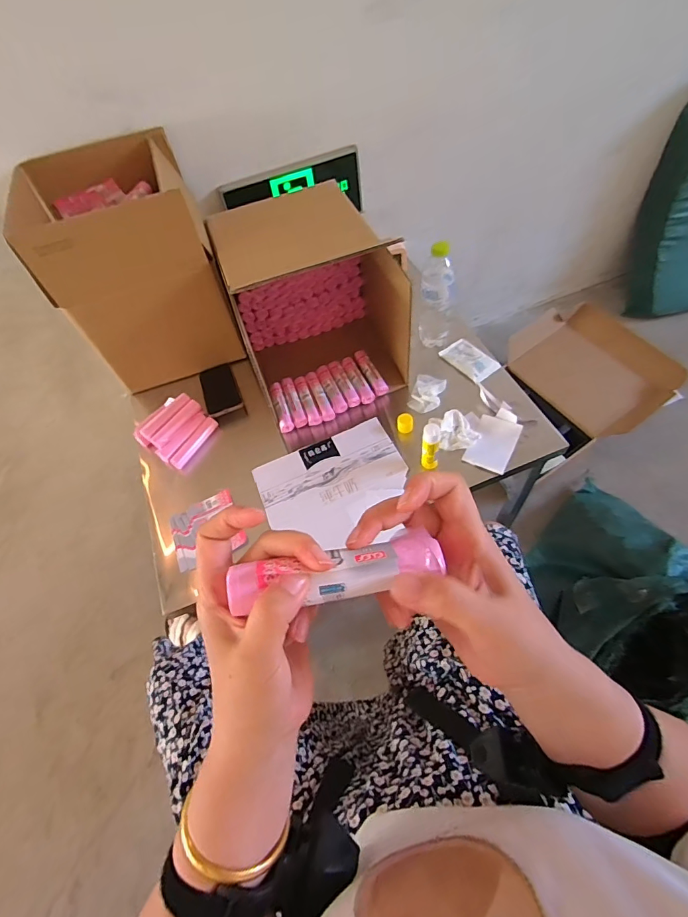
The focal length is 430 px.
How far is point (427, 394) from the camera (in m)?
0.901
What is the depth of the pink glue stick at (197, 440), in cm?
89.9
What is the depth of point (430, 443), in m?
0.767
